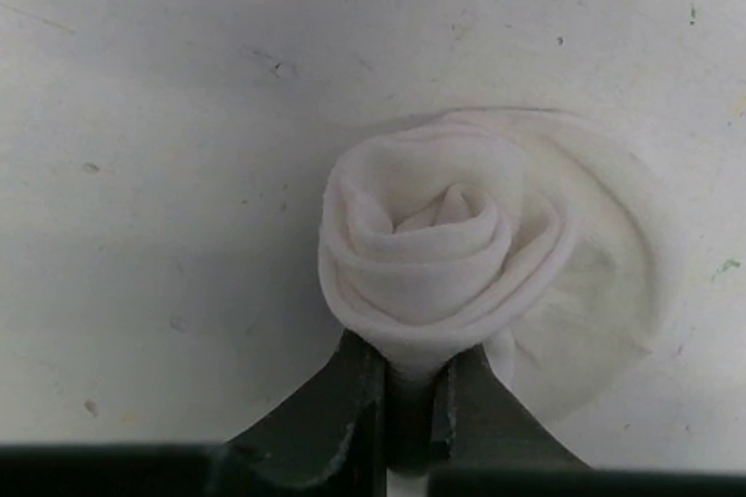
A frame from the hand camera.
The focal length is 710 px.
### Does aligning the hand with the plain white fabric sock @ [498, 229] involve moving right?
yes

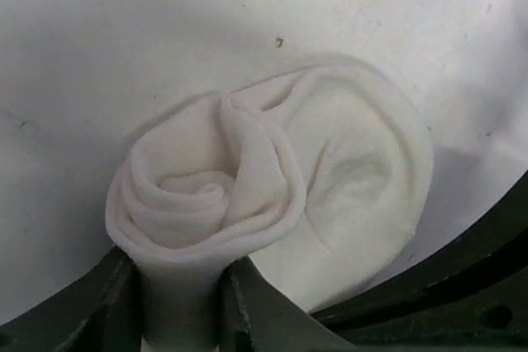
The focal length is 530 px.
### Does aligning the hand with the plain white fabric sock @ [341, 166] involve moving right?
yes

